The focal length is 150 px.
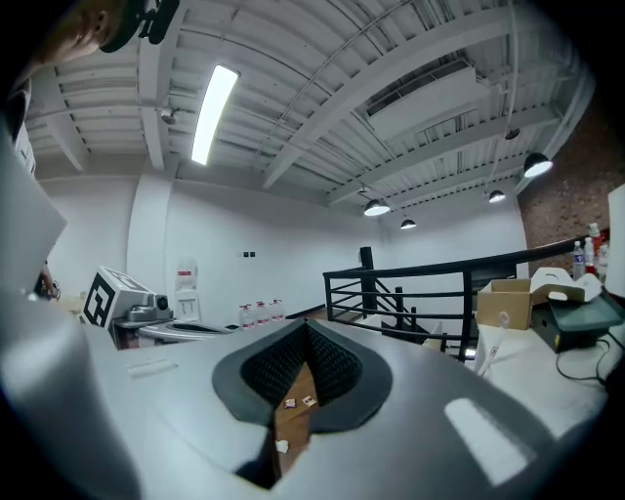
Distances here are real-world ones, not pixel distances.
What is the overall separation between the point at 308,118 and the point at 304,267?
2739 millimetres

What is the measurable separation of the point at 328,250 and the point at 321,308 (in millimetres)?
1462

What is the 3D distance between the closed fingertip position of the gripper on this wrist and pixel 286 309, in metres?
3.042

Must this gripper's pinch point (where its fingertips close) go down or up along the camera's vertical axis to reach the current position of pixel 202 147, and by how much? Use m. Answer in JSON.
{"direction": "up", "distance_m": 1.101}

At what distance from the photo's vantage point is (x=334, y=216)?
4.140 m

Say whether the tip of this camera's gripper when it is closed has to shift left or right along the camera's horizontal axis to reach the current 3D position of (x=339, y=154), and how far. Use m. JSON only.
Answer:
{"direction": "right", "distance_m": 0.567}

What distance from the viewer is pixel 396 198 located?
4262mm

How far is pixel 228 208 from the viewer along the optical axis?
2380mm

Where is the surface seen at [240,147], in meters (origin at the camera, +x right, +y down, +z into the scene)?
(-1.102, -1.584, 2.004)

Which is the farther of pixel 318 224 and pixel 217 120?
pixel 318 224

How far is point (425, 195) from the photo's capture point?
3.590 m

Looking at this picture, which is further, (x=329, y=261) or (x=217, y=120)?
(x=329, y=261)

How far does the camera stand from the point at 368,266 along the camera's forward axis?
247.2cm

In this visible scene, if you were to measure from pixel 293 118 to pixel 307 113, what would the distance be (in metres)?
0.197

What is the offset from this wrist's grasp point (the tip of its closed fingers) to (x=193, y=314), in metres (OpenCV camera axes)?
(-1.598, 0.909, 1.535)

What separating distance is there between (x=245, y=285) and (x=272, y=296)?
0.574m

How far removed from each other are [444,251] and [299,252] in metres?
5.153

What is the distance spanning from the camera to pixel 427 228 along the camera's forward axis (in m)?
4.719

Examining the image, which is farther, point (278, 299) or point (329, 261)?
point (329, 261)

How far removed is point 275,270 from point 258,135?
2364mm

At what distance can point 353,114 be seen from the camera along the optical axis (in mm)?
1604

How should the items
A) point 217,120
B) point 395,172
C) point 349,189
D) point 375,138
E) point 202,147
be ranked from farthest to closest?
point 349,189 > point 395,172 > point 375,138 > point 202,147 > point 217,120

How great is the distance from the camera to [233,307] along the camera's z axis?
2229 mm

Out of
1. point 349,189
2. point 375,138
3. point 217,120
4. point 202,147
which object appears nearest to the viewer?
point 217,120

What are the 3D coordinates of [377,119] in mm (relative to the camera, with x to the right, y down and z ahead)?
(812, -1505, 1345)

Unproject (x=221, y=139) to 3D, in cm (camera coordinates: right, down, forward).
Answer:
(-132.8, -161.7, 174.9)

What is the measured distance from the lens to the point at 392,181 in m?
3.431
